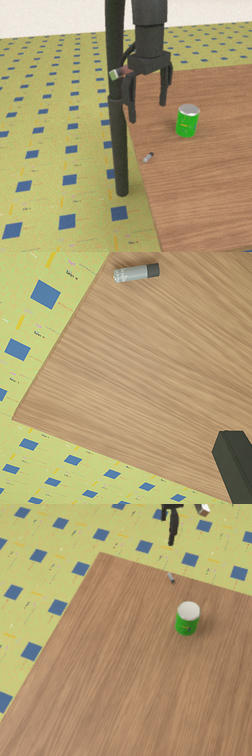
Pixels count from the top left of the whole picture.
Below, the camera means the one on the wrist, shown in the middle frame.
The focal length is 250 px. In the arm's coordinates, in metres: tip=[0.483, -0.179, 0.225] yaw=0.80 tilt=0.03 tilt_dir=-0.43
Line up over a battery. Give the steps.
Battery: pixel (136, 273)
Going straight down, the gripper lands at: (107, 290)
Error right in the image ≈ 0.031 m
Error up in the image ≈ 0.024 m
Image right, in the arm's axes = (cos(yaw), sin(yaw)) = (cos(0.80), sin(0.80)) = (0.697, 0.717)
Image up, in the arm's axes = (-sin(yaw), cos(yaw)) = (-0.717, 0.697)
Move = error right × image right + error up × image up = 0.031 × (0.697, 0.717) + 0.024 × (-0.717, 0.697) = (0.004, 0.039) m
Target = tip + move = (0.483, -0.179) + (0.004, 0.039) = (0.487, -0.140) m
Length of the move = √(0.004² + 0.039²) = 0.039 m
Lined up already (within 0.02 m)? 0.039 ≥ 0.02, so no
